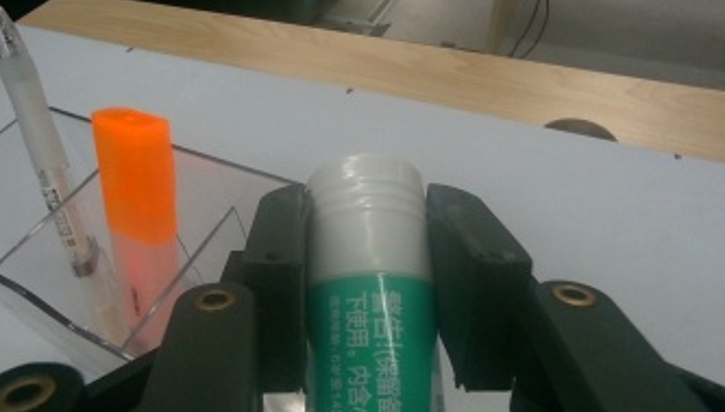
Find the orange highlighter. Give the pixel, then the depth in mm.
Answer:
(133, 192), 143 mm

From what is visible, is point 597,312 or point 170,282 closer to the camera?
point 597,312

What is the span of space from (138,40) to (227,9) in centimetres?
109.3

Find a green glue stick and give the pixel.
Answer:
[373,338]

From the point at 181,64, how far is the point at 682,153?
35.4 centimetres

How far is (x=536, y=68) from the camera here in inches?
14.89

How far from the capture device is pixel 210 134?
0.305 m

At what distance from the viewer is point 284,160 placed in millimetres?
285

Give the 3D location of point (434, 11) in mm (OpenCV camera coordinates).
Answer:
(264, -719, 1812)

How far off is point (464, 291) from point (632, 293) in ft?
0.592

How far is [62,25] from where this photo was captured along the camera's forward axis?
45.9cm

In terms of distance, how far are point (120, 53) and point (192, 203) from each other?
0.955ft

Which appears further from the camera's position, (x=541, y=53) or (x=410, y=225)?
(x=541, y=53)

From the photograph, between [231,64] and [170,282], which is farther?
[231,64]

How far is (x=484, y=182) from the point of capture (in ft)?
0.896

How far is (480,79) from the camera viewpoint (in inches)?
14.65

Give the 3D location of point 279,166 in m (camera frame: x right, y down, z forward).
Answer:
(-0.049, -0.023, 0.281)

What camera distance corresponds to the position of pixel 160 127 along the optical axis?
5.44 inches

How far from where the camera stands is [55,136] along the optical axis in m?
0.163
